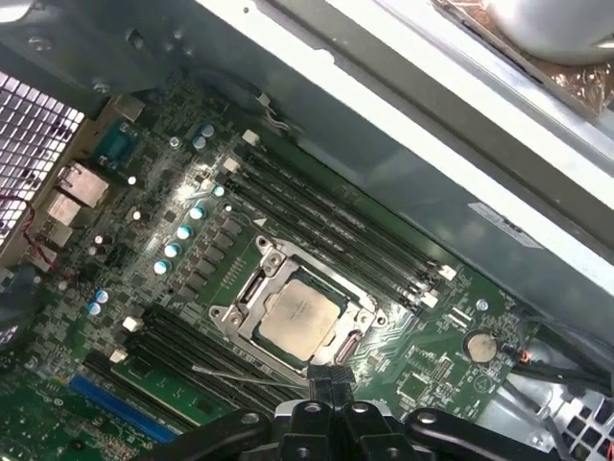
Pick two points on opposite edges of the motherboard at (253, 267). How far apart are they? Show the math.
True span ~ 28.1 cm
Edges: (36, 267), (469, 267)
Apparent span = 469 - 36 = 433 px
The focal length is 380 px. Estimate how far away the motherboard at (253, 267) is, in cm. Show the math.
Distance = focal length * true span / apparent span = 380 * 28.1 / 433 = 24.7 cm
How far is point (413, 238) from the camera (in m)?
0.256
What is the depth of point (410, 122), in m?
0.101
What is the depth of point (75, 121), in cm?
20.3
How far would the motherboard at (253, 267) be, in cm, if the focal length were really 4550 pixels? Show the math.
Distance = focal length * true span / apparent span = 4550 * 28.1 / 433 = 295.3 cm
